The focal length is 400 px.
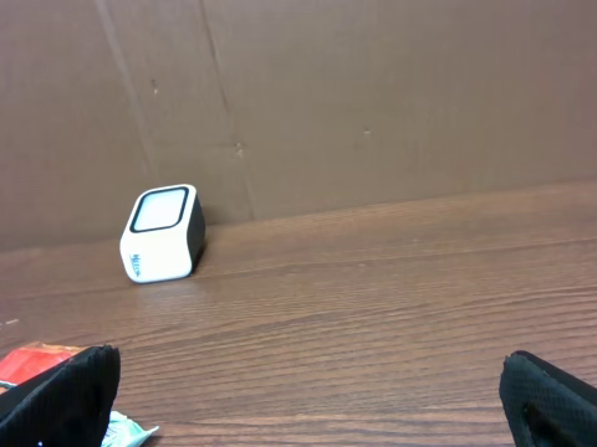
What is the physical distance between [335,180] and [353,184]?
29 millimetres

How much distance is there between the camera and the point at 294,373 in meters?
0.344

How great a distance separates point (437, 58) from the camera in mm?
535

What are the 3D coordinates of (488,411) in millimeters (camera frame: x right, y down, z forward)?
(133, 132, 277)

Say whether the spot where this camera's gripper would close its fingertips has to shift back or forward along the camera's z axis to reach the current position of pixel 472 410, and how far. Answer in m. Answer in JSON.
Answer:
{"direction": "forward", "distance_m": 0.186}

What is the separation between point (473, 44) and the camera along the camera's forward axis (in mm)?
523

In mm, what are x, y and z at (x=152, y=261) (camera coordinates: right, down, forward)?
(-185, 48, 517)

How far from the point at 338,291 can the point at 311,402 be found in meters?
0.148

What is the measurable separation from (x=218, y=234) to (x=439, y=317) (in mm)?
376

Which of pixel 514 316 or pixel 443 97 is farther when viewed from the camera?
pixel 443 97

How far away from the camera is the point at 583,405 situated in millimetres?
66

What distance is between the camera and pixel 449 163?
59.4 centimetres

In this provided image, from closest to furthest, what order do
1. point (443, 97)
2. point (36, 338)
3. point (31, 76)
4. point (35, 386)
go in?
point (35, 386) < point (36, 338) < point (443, 97) < point (31, 76)

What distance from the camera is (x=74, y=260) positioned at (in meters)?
0.647

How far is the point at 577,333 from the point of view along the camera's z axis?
0.323m

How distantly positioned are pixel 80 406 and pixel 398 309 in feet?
1.137

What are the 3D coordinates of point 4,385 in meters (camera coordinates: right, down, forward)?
(-0.249, 0.138, 0.346)

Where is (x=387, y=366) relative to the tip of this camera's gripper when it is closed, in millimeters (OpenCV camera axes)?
(71, 84, 237)

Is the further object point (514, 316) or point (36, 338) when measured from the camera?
point (36, 338)

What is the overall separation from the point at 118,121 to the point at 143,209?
161mm

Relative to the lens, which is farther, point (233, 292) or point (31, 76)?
point (31, 76)

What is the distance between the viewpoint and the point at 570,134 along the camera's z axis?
1.834 feet

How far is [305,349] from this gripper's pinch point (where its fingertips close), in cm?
28.5

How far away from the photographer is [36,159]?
66.0 centimetres

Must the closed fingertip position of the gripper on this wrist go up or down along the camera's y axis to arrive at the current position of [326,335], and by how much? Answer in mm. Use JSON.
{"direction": "down", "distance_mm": 71}

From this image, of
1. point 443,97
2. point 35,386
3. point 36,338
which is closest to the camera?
point 35,386

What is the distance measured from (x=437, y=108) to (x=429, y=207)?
0.142 metres
